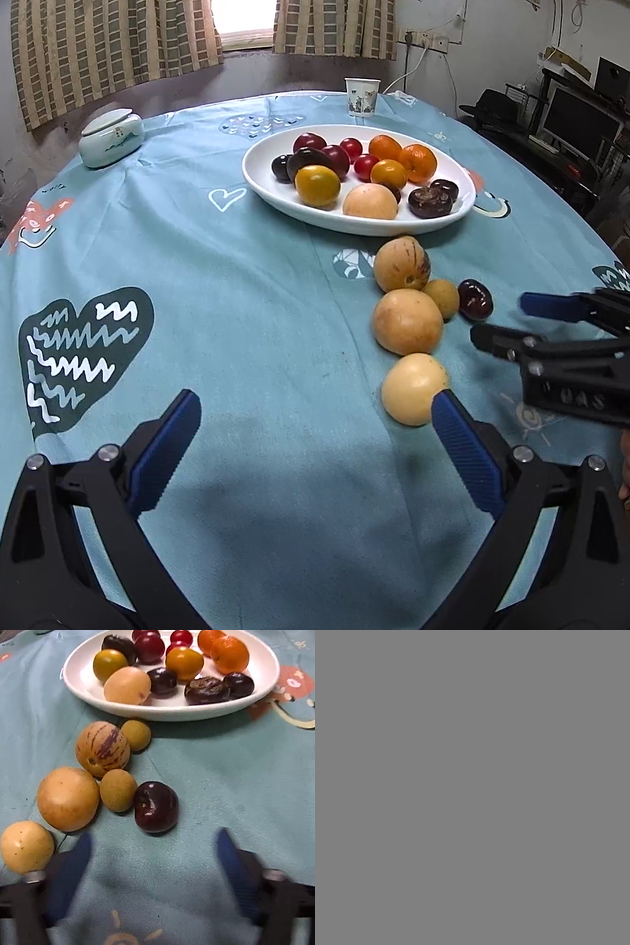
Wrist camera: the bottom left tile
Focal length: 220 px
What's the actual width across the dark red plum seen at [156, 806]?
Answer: 2.8 cm.
